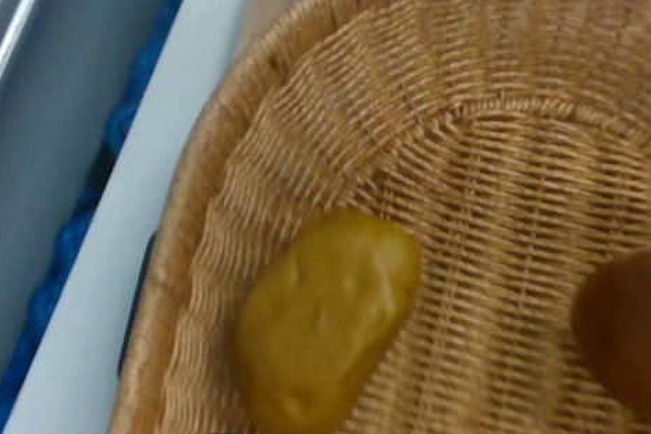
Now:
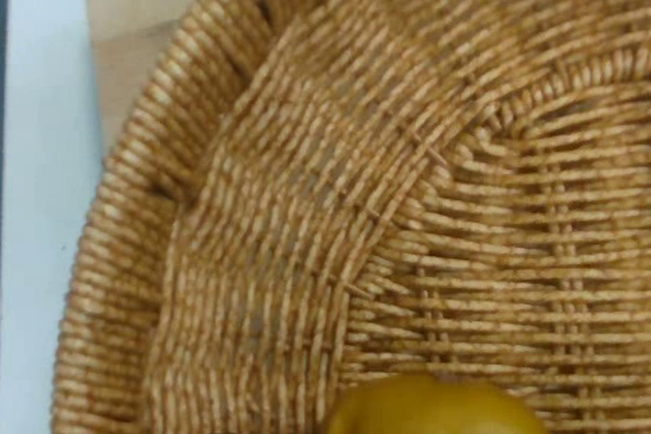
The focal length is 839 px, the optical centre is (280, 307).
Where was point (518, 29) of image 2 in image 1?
[486, 66]
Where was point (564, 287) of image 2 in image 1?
[460, 211]
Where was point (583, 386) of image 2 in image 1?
[451, 265]
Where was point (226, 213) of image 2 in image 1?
[297, 97]
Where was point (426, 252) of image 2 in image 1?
[395, 169]
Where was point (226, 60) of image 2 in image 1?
[330, 11]
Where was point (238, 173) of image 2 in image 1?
[312, 79]
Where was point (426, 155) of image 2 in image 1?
[414, 117]
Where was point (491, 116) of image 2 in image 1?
[456, 108]
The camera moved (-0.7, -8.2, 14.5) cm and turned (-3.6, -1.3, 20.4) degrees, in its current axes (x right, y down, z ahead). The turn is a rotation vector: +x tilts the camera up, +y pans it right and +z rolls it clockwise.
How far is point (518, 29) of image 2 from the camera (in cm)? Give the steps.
In image 1: (486, 66)
Lens distortion: small
Without the rotation = (486, 66) rotated by (3.6, 1.3, -20.4) degrees = (402, -55)
Disparity in x = 402 - 518 = -116 px
Pixels from centre = 402 - 280 = 122 px
Depth = (focal length * move right - pixels from centre * move ahead) / disparity = (839 * (-0.7) - 122 * 14.5) / (-116) = (-587.3 - 1769) / (-116) = -2356.3 / (-116) = 20.3 cm
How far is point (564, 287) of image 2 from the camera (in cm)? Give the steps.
In image 1: (460, 211)
Lens distortion: small
Without the rotation = (460, 211) rotated by (3.6, 1.3, -20.4) degrees = (427, 96)
Disparity in y = 96 - 287 = -191 px
Pixels from centre = 96 - 307 = -211 px
Depth = (focal length * move down - pixels from centre * move ahead) / disparity = (839 * (-8.2) - (-211) * 14.5) / (-191) = (-6879.8 - (-3059.5)) / (-191) = -3820.3 / (-191) = 20.0 cm
